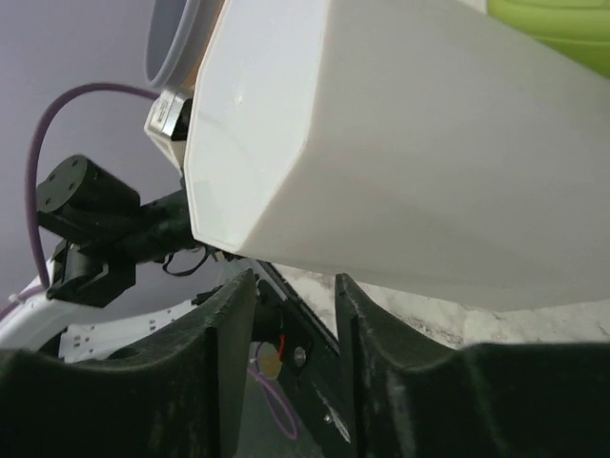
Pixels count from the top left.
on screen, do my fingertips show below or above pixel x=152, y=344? above
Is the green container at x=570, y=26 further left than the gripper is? no
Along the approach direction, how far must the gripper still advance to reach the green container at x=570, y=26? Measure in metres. about 0.203 m
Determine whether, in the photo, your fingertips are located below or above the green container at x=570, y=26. below
